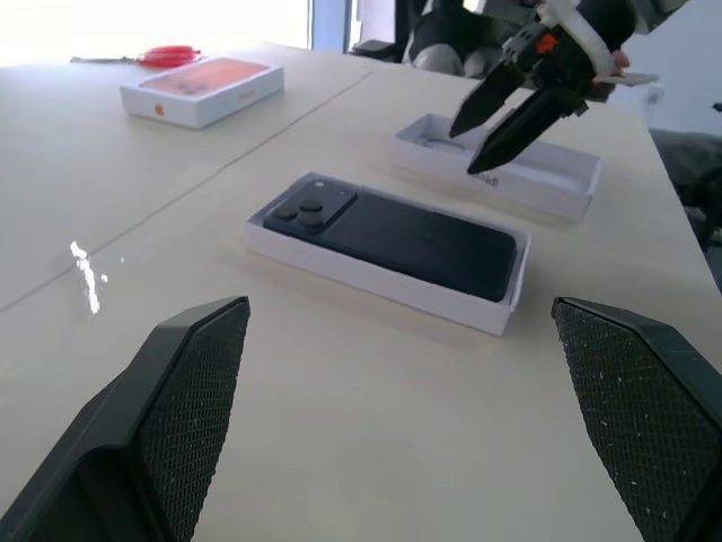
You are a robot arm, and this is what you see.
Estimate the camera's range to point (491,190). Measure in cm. Approximately 38.6 centimetres.
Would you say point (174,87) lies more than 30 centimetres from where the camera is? Yes.
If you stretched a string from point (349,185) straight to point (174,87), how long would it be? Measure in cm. Approximately 24.6 centimetres.
